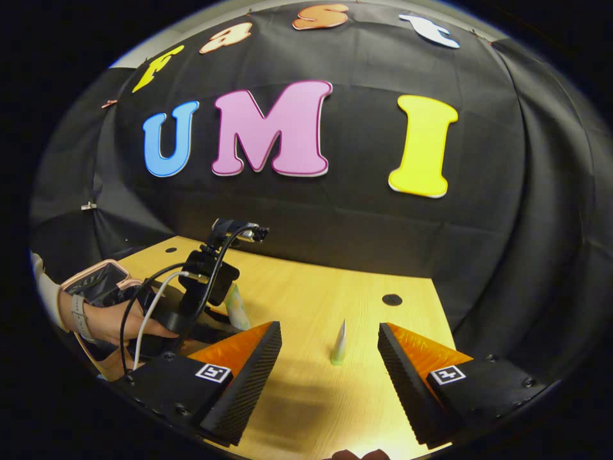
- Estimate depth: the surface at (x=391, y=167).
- 464 mm.
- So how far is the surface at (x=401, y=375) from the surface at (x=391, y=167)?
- About 505 mm.
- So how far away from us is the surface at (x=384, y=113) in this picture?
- Looks like 412 mm.
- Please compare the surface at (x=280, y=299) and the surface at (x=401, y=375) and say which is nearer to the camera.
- The surface at (x=401, y=375), it seems.
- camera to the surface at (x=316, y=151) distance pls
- Close to 491 mm.
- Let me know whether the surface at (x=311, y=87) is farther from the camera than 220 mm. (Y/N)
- Y
